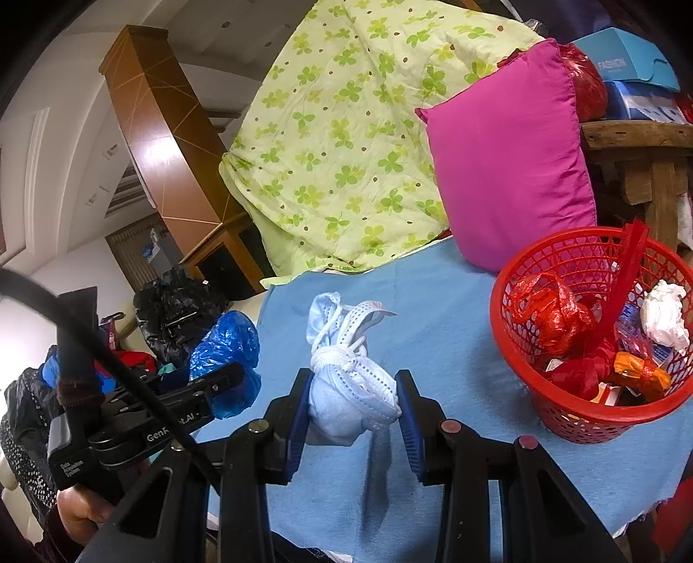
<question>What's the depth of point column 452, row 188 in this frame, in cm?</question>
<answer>About 44.5 cm.</answer>
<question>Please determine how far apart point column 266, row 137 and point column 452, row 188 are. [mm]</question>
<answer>About 1031 mm.</answer>
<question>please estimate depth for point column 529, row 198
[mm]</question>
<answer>About 280 mm.</answer>
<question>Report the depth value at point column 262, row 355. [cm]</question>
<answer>About 74.2 cm.</answer>
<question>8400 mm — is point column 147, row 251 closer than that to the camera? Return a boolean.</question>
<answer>True</answer>
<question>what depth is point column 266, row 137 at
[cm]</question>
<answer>About 105.0 cm.</answer>
